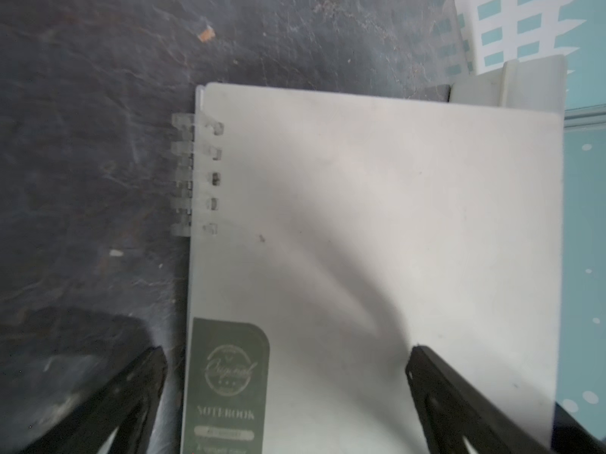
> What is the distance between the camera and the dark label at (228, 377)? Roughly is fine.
10cm
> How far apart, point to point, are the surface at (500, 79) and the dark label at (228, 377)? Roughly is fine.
49cm
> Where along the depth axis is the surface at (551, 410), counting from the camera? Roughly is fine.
11cm
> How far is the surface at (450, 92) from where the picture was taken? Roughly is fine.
43cm
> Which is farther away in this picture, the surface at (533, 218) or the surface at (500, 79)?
The surface at (500, 79)
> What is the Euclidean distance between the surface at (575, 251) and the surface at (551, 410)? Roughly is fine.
69cm
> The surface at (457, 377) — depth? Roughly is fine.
8cm
